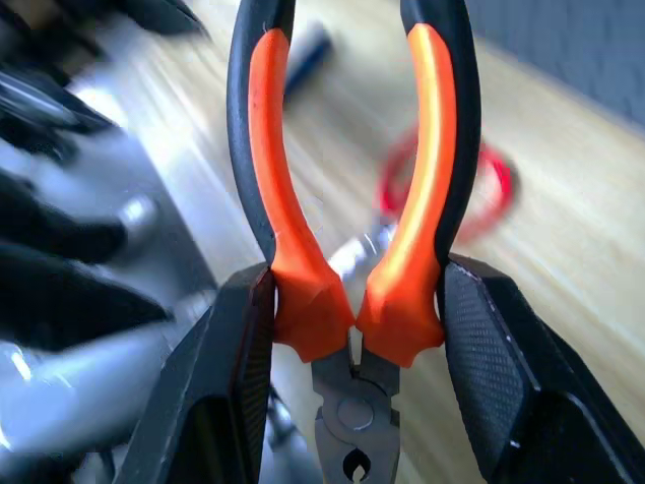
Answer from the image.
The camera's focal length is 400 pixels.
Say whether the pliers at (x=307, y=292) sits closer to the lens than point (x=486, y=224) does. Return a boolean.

True

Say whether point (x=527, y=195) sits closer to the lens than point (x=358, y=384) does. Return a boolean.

False

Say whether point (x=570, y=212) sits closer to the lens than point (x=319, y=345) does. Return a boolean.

False

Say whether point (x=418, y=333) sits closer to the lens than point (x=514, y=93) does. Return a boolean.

True

